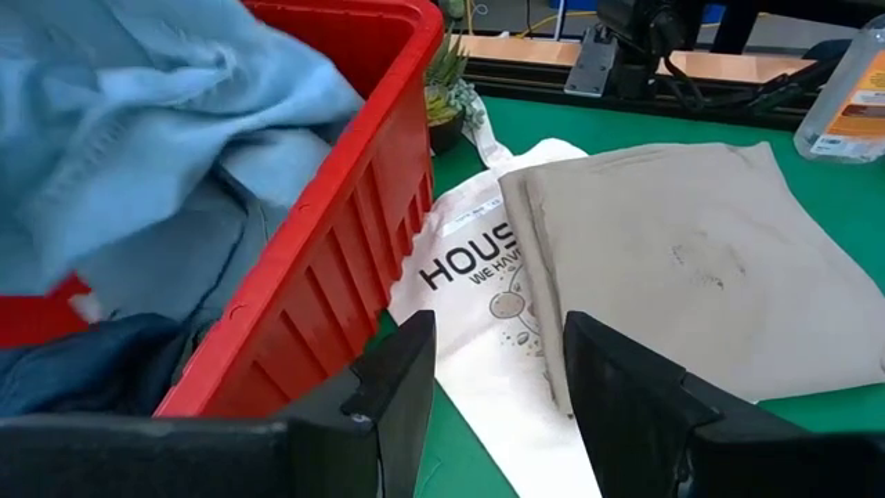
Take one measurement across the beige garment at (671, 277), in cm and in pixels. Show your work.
Actual size: about 27.7 cm
Edge pixels: (534, 297), (844, 253)
Apparent size = sqrt((844 - 534)^2 + (297 - 253)^2) = 313 px
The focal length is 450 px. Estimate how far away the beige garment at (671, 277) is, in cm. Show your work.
Depth = focal length * actual size / apparent size = 450 * 27.7 / 313 = 39.8 cm
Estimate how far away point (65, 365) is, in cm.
28.8
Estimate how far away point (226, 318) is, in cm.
19.7
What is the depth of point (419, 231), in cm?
48.5
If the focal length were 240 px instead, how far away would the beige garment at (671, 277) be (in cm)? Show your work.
Depth = focal length * actual size / apparent size = 240 * 27.7 / 313 = 21.2 cm
